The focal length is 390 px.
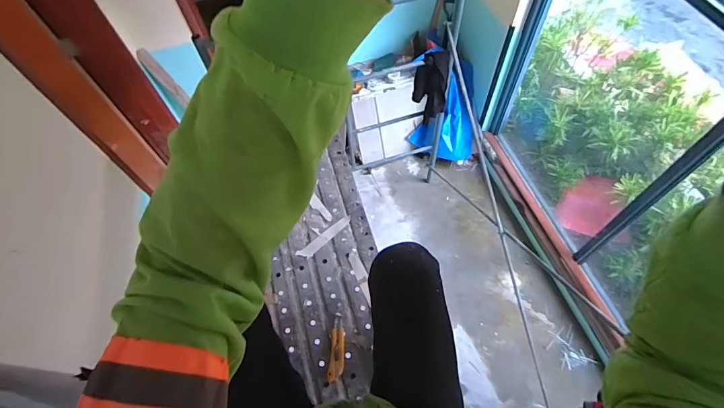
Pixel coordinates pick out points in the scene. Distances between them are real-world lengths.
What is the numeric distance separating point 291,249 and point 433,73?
1.367 meters

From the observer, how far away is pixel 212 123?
21.3cm

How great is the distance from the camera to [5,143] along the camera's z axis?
115.6 centimetres

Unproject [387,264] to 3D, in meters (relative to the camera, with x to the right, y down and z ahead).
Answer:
(0.040, 0.096, 0.613)

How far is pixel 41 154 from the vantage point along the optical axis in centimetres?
125.9

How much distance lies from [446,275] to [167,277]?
101.72 inches

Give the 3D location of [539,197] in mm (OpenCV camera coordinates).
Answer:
(1219, -44, 2672)

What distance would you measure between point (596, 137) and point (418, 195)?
1.200 meters

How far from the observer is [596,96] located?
248.0cm

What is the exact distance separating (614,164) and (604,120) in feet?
0.929

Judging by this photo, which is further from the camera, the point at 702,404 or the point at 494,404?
the point at 494,404

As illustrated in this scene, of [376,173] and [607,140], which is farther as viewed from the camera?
[376,173]

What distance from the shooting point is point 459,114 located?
2711 mm

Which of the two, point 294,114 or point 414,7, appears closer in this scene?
point 294,114

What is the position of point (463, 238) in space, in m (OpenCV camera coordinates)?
(0.713, 0.239, 2.736)

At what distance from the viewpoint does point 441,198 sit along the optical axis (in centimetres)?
284.2

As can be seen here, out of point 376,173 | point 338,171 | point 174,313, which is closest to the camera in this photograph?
point 174,313

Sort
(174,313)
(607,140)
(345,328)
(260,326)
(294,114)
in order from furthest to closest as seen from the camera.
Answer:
(607,140) > (345,328) > (260,326) > (174,313) > (294,114)

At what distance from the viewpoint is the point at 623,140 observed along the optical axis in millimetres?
2323

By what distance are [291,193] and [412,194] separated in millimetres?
2663

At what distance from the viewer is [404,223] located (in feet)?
9.176

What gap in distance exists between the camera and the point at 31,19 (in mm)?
1646

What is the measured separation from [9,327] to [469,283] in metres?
2.365
